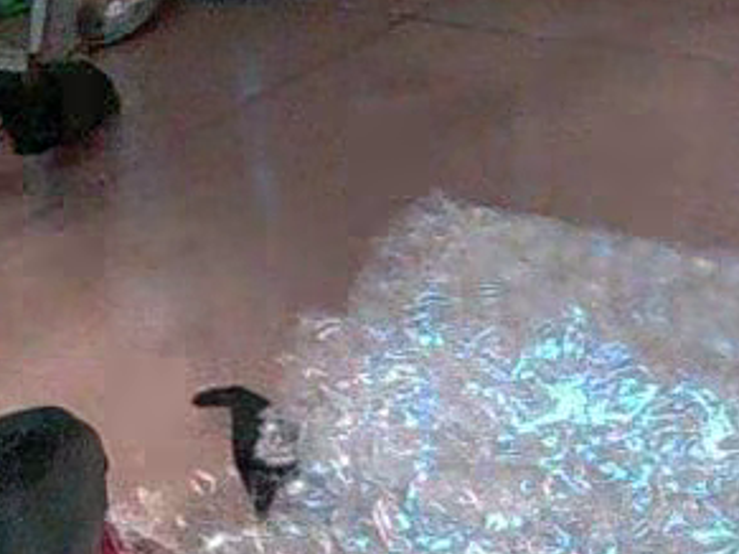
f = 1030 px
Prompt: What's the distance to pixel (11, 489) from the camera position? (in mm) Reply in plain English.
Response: The z-distance from the camera to pixel (11, 489) is 80 mm.

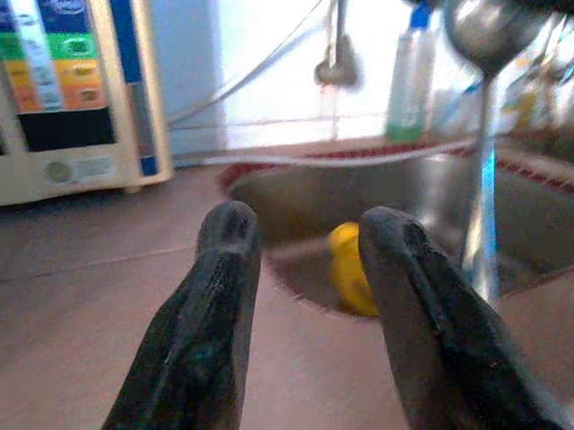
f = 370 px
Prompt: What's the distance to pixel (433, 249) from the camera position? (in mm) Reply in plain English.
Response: The z-distance from the camera to pixel (433, 249) is 81 mm.

